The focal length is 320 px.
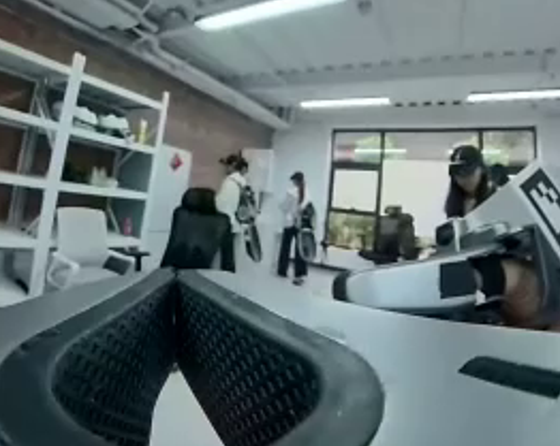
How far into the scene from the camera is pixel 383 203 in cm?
597.1

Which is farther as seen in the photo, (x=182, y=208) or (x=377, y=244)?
(x=377, y=244)

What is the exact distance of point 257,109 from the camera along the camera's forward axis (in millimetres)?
4918

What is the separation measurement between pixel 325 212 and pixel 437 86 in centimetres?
295.1

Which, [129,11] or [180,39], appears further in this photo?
[180,39]

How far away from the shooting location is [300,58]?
380.4 centimetres

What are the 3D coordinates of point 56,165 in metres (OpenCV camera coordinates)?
(-1.520, -0.322, 1.862)

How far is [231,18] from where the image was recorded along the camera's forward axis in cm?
214.0

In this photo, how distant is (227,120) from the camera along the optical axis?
494.3cm

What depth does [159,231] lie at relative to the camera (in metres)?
2.994

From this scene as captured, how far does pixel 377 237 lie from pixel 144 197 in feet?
13.065

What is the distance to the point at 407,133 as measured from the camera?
18.906 feet

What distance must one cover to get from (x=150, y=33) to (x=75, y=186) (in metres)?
1.773

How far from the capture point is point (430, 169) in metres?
5.678

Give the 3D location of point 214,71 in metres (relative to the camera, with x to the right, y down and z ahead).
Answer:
(-0.862, -2.177, 4.289)

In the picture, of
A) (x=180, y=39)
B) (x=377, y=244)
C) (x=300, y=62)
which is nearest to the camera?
(x=180, y=39)

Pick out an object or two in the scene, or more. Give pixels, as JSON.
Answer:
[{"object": "people", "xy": [298, 216]}]

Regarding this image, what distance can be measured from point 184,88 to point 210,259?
2652 mm
